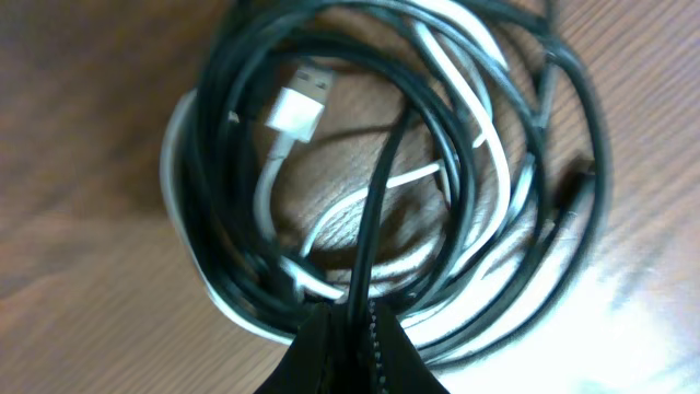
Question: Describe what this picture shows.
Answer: A dark gripper reaches toward a tangled coil of black and white cables lying on a brown wooden-looking surface, with bright glare at the lower right.

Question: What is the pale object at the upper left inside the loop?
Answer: A white USB plug

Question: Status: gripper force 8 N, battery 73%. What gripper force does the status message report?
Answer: 8 N

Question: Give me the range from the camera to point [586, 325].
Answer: around 6.9 in

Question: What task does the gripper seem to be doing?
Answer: Picking up or handling coiled cables

